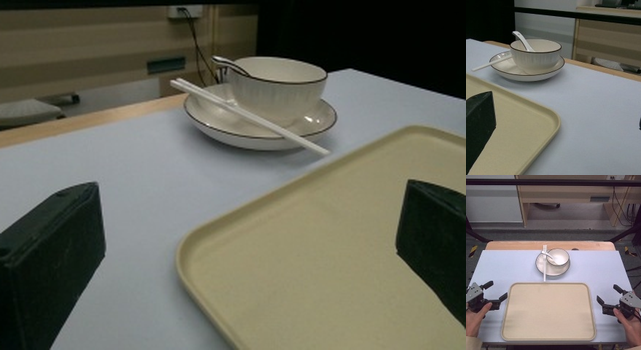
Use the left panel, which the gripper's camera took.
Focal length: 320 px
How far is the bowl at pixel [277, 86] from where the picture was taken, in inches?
12.9 inches or so.

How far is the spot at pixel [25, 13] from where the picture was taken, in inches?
40.7 inches or so.

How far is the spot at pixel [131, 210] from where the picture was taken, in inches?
9.9 inches or so.

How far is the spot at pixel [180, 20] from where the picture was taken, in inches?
55.6 inches or so.

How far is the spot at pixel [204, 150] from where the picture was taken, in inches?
13.4 inches or so.

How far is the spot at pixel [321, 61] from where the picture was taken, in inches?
46.7 inches or so.

